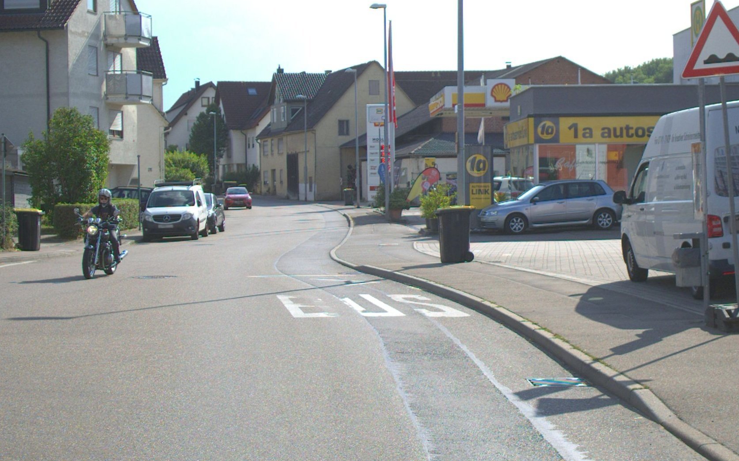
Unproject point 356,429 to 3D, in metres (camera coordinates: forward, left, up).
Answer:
(9.85, 0.08, -1.29)

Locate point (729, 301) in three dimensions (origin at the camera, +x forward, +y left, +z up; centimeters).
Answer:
(1869, -444, -87)

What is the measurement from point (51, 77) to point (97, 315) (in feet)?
164

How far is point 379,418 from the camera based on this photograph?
1035 centimetres

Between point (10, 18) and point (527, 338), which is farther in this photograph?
point (10, 18)

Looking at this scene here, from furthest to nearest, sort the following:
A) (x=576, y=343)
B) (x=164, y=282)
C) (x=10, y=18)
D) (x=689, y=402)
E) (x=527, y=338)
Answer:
(x=10, y=18) → (x=164, y=282) → (x=527, y=338) → (x=576, y=343) → (x=689, y=402)

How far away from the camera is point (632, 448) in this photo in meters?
9.31

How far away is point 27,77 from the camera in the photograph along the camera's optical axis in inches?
2645

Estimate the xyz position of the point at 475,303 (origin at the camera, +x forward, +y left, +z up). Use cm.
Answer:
(2099, -147, -100)

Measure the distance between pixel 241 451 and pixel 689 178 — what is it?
12.0 meters

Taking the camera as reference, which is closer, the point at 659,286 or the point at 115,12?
the point at 659,286

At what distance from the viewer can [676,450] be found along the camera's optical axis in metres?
9.20

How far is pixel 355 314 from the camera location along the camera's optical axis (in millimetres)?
19020

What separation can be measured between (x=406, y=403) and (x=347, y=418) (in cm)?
90

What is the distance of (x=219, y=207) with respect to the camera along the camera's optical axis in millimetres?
50475

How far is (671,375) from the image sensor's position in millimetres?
11872

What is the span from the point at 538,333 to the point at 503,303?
2733 millimetres

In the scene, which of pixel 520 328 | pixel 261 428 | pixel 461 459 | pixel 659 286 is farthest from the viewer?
pixel 659 286

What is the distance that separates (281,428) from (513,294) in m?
11.1

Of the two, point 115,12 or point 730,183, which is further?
point 115,12

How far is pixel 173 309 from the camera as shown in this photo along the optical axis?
63.5 ft

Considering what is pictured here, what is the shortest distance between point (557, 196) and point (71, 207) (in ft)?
48.6

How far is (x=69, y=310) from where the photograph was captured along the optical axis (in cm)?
1942
